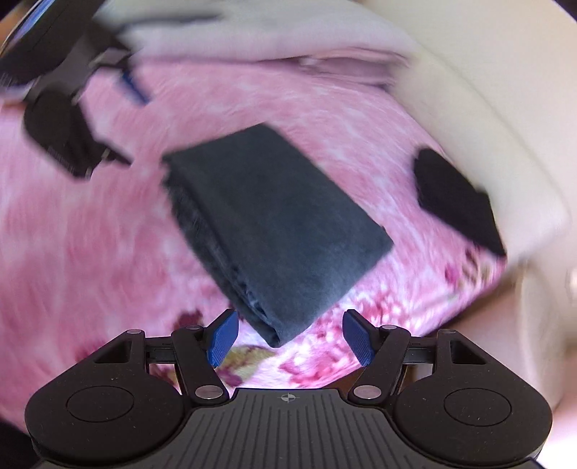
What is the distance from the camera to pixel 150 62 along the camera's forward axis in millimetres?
577

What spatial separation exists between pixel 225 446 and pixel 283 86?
33.27 inches

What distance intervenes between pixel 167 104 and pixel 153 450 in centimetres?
64.4

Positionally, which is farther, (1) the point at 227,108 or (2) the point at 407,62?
(2) the point at 407,62

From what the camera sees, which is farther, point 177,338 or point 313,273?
point 313,273

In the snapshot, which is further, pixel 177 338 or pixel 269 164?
pixel 269 164

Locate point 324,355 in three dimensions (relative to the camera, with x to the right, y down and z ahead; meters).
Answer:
(0.058, 0.140, 0.334)

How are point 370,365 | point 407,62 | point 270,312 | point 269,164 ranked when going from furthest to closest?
point 407,62
point 269,164
point 270,312
point 370,365

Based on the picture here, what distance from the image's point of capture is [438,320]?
435mm

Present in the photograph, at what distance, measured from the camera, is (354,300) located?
38.4cm

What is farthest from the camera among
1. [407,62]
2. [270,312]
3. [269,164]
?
[407,62]

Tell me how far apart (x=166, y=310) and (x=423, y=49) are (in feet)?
4.158

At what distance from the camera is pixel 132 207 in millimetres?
353

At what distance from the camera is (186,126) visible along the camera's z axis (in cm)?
48.1

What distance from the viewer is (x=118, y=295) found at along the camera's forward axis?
286 millimetres

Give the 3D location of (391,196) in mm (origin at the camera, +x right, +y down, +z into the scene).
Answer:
(249, -122, 555)

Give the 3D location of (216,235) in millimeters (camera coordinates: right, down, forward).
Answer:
(-86, -20, 347)

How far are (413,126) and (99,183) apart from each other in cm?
97.1

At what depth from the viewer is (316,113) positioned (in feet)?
2.164

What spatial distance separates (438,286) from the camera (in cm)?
45.7

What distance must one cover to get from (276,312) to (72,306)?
0.265 metres

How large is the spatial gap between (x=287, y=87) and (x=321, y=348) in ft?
2.365

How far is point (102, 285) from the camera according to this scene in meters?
0.285
